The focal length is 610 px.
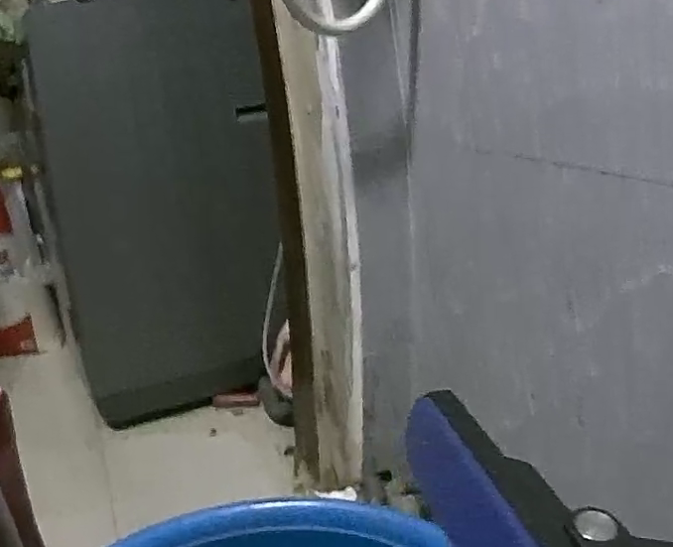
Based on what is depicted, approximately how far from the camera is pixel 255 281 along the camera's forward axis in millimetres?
1220

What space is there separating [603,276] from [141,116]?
2.691 feet

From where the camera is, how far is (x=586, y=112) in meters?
0.535

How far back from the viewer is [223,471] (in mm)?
1071

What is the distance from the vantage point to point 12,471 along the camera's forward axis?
1.367 ft

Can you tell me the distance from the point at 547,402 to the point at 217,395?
2.575ft

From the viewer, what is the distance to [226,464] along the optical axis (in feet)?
3.595

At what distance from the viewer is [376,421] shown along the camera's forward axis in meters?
0.973

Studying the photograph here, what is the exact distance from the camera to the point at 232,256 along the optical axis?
1.183 meters

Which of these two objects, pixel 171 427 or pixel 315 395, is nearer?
pixel 315 395

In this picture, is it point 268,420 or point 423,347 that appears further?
point 268,420

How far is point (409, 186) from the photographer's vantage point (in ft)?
2.816

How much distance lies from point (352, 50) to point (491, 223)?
29.1 centimetres

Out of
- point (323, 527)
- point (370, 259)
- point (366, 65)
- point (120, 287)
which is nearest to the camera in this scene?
point (323, 527)

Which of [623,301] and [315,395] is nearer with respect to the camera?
[623,301]

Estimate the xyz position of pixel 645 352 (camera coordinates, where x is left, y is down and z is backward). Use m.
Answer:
(-0.301, 0.078, -0.527)

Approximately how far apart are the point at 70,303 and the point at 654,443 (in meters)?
0.985

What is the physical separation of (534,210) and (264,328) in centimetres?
73.9

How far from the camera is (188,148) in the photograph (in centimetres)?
108.8

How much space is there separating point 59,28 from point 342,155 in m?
0.552

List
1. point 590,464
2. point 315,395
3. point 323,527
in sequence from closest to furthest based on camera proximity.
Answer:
point 323,527 < point 590,464 < point 315,395

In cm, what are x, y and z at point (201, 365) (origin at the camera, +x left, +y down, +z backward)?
(26.9, 19.0, -121.8)

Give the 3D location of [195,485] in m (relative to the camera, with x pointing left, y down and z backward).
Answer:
(0.236, 0.386, -1.036)
